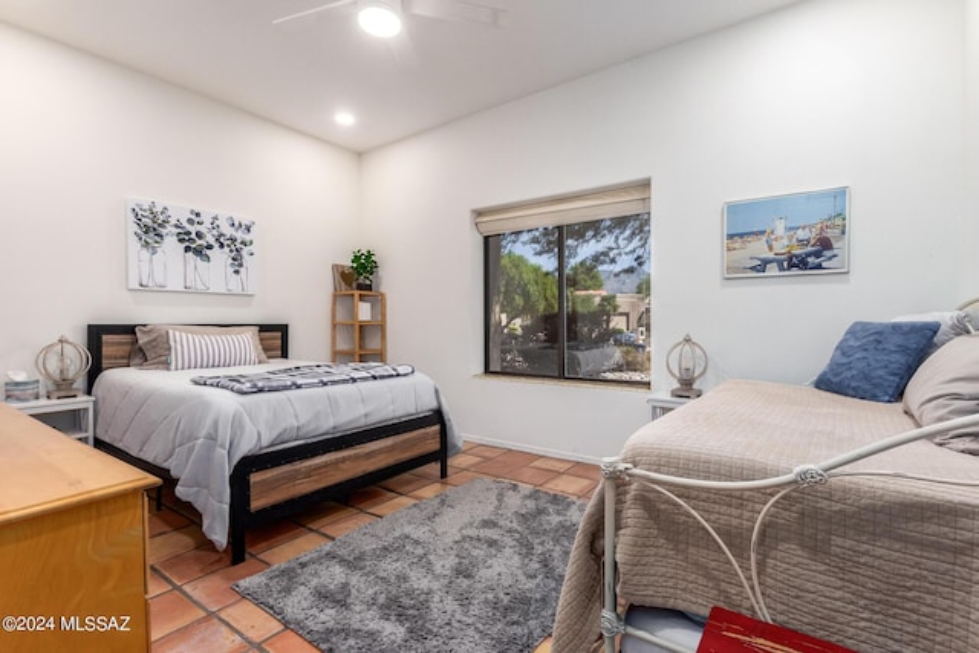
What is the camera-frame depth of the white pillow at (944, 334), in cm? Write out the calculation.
Edges: (891, 320), (965, 312)
Actual size across the line of sight ≈ 29.8 cm
Apparent size = √((965 − 891)² + (320 − 312)²) = 74 px
Focal length ≈ 470 px
Distance from the camera = focal length × actual size / apparent size = 470 × 29.8 / 74 = 189.3 cm
